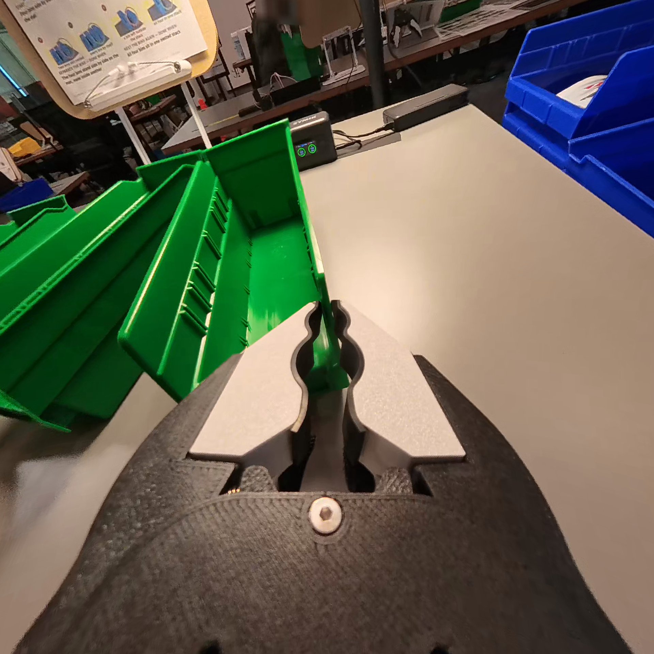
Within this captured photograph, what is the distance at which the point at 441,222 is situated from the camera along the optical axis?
0.930 feet

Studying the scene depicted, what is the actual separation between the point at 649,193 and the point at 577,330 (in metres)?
0.301

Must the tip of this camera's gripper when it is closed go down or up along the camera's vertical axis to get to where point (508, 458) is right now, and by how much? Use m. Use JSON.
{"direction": "down", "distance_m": 0.046}

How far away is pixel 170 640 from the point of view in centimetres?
3.7

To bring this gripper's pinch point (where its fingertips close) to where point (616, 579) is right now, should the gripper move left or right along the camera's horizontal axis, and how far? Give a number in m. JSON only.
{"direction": "right", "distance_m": 0.120}

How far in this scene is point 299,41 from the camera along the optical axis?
1.428 metres

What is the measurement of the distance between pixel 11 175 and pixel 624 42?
3393 millimetres

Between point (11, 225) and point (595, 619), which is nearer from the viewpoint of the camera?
point (595, 619)

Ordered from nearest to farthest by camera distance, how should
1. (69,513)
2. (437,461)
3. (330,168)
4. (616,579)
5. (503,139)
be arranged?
(437,461) → (616,579) → (69,513) → (503,139) → (330,168)

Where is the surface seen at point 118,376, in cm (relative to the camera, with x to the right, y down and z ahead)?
(-18.4, 4.3, 24.2)

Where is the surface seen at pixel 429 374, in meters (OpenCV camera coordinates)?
(0.033, 0.015, 0.089)

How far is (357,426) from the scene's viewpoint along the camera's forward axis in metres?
0.071

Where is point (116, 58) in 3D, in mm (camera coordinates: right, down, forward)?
(-356, -454, 464)

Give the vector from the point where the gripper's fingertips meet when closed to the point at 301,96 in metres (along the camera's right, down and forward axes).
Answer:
(-0.130, -1.181, 1.269)

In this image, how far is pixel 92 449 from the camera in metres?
0.223

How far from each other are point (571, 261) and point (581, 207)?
0.073 metres

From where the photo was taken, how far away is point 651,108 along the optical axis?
311 millimetres

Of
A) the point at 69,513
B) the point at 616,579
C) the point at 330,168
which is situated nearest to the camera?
the point at 616,579

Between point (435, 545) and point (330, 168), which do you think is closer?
point (435, 545)

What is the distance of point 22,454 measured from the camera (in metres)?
0.239

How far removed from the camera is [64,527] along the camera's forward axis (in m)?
0.189

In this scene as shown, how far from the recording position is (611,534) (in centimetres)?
12.1

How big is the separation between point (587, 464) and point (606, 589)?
4.9 centimetres

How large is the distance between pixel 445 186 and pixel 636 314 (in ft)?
0.730

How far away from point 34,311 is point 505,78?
87.81 inches

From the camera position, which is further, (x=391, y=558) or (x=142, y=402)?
(x=142, y=402)

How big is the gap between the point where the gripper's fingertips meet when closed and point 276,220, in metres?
0.244
